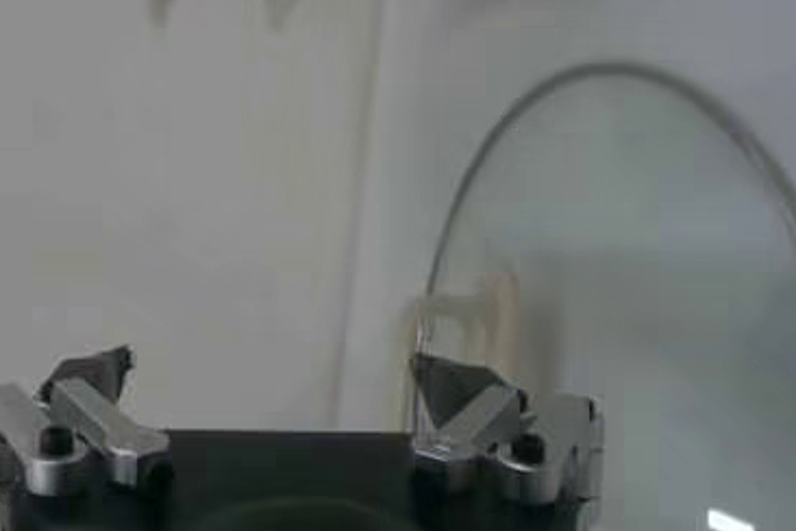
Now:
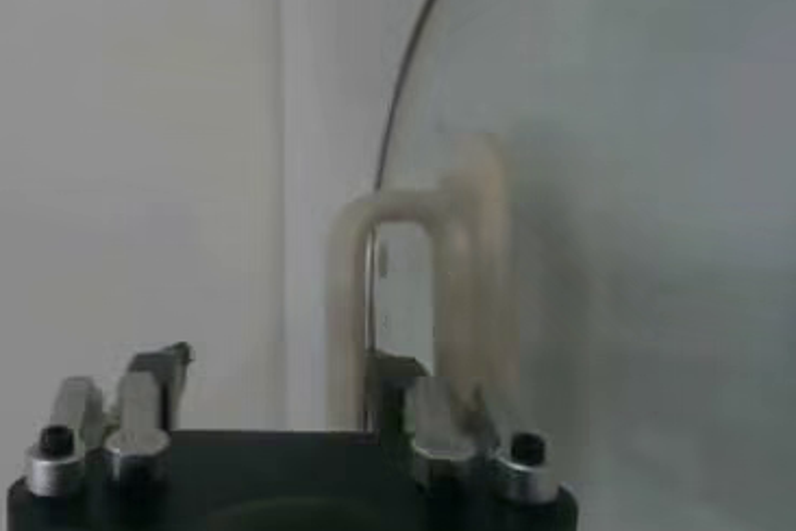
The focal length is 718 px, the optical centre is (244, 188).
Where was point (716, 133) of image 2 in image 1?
[656, 287]
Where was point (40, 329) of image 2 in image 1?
[144, 330]
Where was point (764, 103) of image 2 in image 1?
[682, 276]
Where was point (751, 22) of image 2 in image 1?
[681, 225]
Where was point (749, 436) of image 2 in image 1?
[652, 478]
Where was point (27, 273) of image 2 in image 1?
[139, 282]
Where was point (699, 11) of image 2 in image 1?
[655, 208]
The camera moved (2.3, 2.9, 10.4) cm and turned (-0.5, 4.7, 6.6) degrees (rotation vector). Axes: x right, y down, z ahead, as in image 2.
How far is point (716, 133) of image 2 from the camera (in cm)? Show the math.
Same point in image 1: (656, 287)
Lens distortion: small
With the camera's turn undone = (656, 287) rotated by (0.5, -4.7, -6.6) degrees = (589, 234)
Disparity in x = 589 - 716 = -127 px
Pixels from centre = 589 - 244 = 345 px
Depth = (focal length * move right - pixels from centre * move ahead) / disparity = (718 * 2.3 - 345 * 10.4) / (-127) = (1651.4 - 3588) / (-127) = -1936.6 / (-127) = 15.2 cm
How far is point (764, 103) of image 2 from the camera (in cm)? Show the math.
Same point in image 1: (682, 276)
Lens distortion: small
With the camera's turn undone = (682, 276) rotated by (0.5, -4.7, -6.6) degrees = (611, 221)
Disparity in x = 611 - 764 = -153 px
Pixels from centre = 611 - 244 = 367 px
Depth = (focal length * move right - pixels from centre * move ahead) / disparity = (718 * 2.3 - 367 * 10.4) / (-153) = (1651.4 - 3816.8) / (-153) = -2165.4 / (-153) = 14.2 cm
